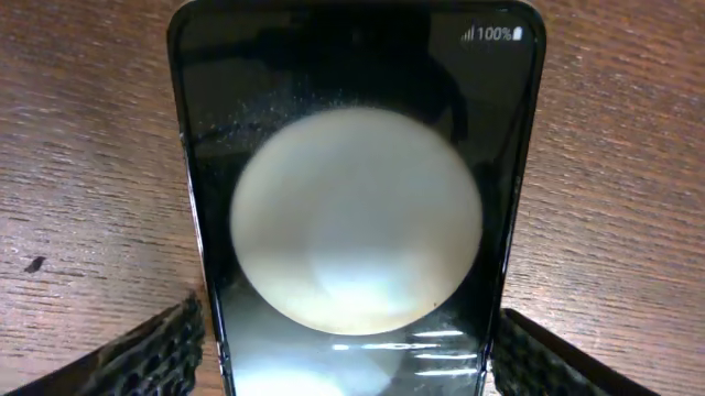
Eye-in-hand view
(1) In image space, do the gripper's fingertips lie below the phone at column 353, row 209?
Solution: yes
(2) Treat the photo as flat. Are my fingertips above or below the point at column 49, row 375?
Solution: above
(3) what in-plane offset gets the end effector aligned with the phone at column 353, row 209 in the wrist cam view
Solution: 0.0 inches to the right / 1.4 inches up
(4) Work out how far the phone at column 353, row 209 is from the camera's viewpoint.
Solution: 3.2 inches
